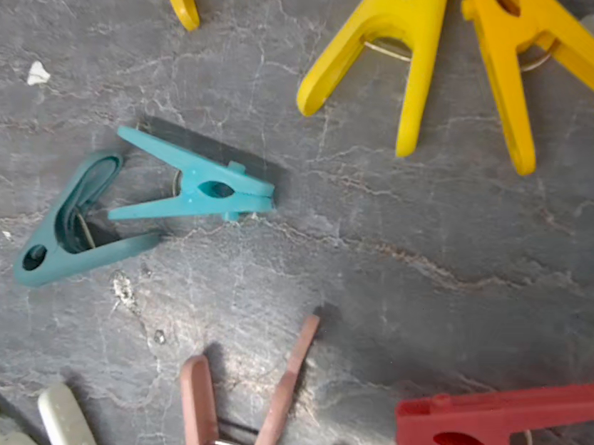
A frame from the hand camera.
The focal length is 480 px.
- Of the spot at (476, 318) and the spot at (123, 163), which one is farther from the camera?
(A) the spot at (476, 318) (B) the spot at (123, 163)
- B
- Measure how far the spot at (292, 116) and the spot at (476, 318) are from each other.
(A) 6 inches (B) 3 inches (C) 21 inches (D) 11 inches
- B
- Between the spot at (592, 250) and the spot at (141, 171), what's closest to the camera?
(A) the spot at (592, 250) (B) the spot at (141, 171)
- A
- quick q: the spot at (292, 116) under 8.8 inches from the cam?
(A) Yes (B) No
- A
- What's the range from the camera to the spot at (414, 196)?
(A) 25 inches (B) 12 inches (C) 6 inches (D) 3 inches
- C
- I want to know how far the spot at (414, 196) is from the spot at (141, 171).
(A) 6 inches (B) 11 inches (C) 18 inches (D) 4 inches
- D
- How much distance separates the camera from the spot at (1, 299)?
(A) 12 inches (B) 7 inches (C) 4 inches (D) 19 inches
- B
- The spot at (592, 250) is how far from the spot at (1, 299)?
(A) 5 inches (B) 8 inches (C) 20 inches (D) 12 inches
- B
